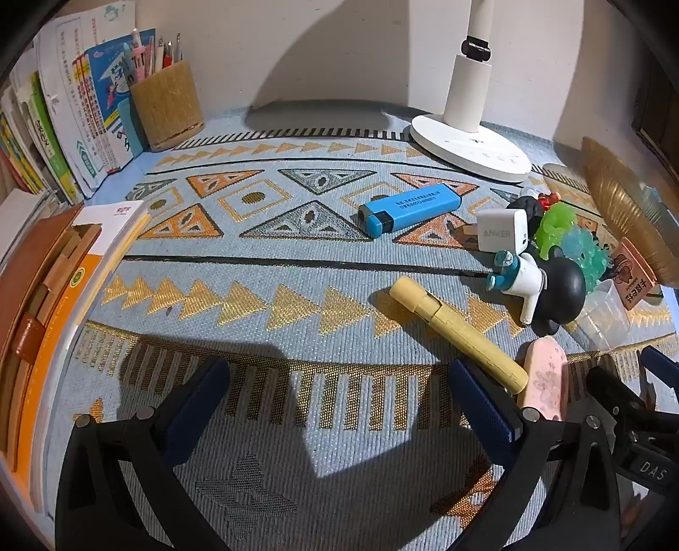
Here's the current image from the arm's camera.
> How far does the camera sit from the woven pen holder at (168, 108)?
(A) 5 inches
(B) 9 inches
B
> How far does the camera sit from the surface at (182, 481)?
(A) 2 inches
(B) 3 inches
B
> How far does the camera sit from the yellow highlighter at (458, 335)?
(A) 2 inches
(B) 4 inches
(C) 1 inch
B
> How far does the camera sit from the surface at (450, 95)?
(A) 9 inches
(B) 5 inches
A
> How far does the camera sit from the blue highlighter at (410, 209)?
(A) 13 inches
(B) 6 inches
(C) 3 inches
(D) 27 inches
B
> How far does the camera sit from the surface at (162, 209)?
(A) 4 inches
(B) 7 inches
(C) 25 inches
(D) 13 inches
B
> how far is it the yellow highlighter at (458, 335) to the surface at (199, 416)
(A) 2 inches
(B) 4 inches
B
